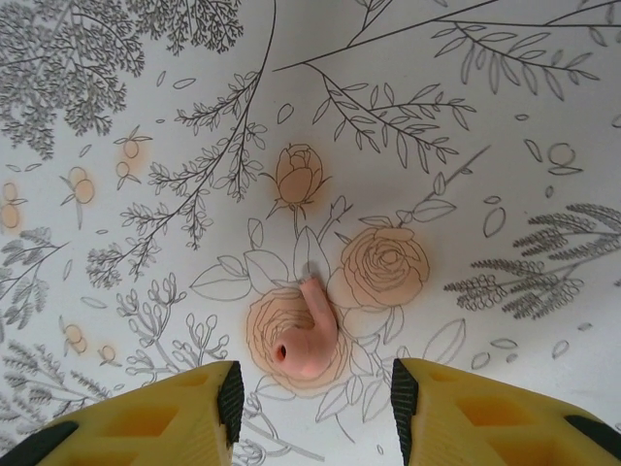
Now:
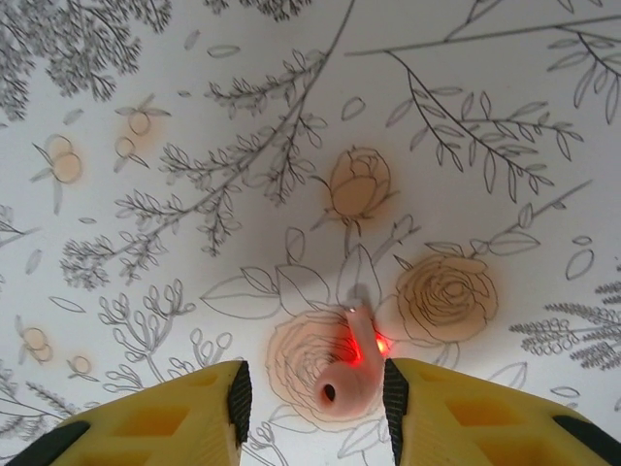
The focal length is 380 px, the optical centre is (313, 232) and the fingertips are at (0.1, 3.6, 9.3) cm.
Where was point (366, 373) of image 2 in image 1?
[325, 339]
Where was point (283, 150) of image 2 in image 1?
[237, 155]
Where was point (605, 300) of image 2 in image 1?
[524, 253]
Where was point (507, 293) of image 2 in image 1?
[436, 256]
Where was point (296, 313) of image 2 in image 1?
[264, 291]
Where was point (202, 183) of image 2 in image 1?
[180, 190]
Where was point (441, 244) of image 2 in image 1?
[372, 217]
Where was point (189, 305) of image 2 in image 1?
[182, 293]
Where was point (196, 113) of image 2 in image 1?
[170, 134]
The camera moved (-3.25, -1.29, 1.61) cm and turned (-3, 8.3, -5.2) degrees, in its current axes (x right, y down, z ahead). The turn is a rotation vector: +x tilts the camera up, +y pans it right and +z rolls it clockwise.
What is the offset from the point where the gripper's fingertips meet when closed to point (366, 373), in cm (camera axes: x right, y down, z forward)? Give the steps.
In image 1: (325, 339)
Lens distortion: small
With the camera's turn undone = (325, 339) rotated by (3, -8.3, 5.2) degrees = (261, 317)
Shift in x = 261 - 366 = -105 px
Pixels from centre = 261 - 313 = -52 px
Depth = (focal length * move right - pixels from centre * move ahead) / shift = (380 * (-3.25) - (-52) * 1.61) / (-105) = (-1235 - (-83.72)) / (-105) = -1151.28 / (-105) = 11.0 cm
Right of the camera = (x - centre x) * depth / focal length = (366 - 313) * 11.0 / 380 = 1.5 cm
Down from the camera = (y - centre y) * depth / focal length = (373 - 232) * 11.0 / 380 = 4.1 cm
Offset = (right, down, depth) - fingertips = (1.5, 4.1, 11.0) - (0.1, 3.6, 9.3) = (1.4, 0.5, 1.7) cm
Between the fingers? maybe
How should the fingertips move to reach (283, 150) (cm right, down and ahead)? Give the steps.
In image 1: (237, 155)
Lens distortion: small
With the camera's turn undone = (237, 155) rotated by (3, -8.3, 5.2) degrees = (185, 121)
Shift in x = 185 - 283 = -98 px
Pixels from centre = 185 - 313 = -128 px
Depth = (focal length * move right - pixels from centre * move ahead) / shift = (380 * (-3.25) - (-128) * 1.61) / (-98) = (-1235 - (-206.08)) / (-98) = -1028.92 / (-98) = 10.5 cm
Right of the camera = (x - centre x) * depth / focal length = (283 - 313) * 10.5 / 380 = -0.8 cm
Down from the camera = (y - centre y) * depth / focal length = (150 - 232) * 10.5 / 380 = -2.3 cm
Offset = (right, down, depth) - fingertips = (-0.8, -2.3, 10.5) - (0.1, 3.6, 9.3) = (-0.9, -5.9, 1.2) cm
Between the fingers? no
